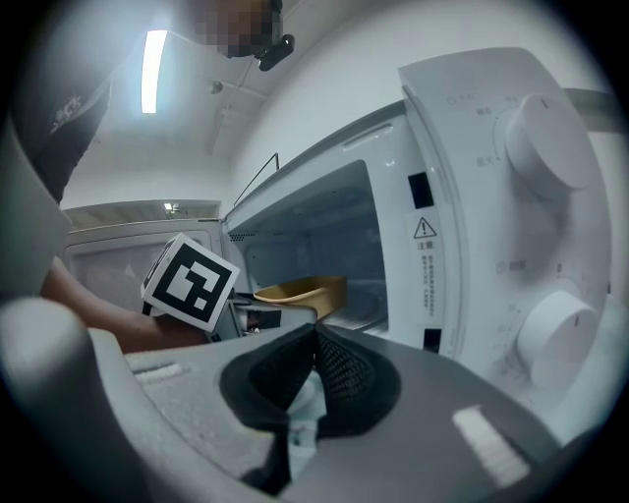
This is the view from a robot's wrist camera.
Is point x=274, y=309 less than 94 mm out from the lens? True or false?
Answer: false
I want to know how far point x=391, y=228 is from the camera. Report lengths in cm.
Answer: It's roughly 9.5 cm from the lens.
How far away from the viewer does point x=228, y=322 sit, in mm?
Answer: The depth is 123 mm.
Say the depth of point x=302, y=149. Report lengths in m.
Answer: Point x=302, y=149 sits about 1.085 m away.
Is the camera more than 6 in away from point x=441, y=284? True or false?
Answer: false
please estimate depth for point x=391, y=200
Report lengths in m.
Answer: Maybe 0.093 m.
